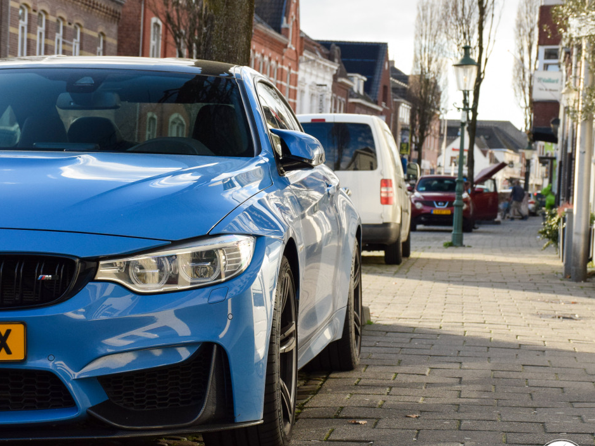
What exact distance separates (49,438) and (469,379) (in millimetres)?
3188

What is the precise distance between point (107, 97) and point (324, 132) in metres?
9.34

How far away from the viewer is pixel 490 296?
11095mm

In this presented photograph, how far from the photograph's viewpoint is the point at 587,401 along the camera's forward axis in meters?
5.41

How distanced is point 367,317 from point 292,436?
4221mm

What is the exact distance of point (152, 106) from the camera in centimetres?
488

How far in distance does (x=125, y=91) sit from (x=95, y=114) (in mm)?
215

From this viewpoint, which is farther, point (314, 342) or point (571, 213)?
point (571, 213)

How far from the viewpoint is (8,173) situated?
3.87 m

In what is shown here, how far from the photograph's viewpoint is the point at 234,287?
11.7 ft

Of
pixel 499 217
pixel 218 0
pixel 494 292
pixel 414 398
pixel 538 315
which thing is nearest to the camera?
pixel 414 398

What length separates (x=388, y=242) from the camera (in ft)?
48.0

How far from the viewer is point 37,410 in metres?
3.44

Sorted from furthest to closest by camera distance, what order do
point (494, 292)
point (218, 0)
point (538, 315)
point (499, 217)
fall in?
point (499, 217) > point (494, 292) > point (538, 315) > point (218, 0)

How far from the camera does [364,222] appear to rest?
14454 millimetres

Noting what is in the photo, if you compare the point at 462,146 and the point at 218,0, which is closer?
the point at 218,0

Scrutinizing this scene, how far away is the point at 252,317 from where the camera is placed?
3.60m

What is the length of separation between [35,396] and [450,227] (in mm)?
28482

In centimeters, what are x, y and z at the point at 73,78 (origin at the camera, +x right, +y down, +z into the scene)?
(-110, -72, 500)

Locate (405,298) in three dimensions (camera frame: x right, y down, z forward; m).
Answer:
(1.16, 0.81, 10.74)

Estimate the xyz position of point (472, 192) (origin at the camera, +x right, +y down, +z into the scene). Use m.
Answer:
(5.63, -0.99, 32.19)

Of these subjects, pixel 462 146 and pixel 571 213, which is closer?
pixel 571 213

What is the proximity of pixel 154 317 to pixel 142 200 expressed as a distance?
472 millimetres
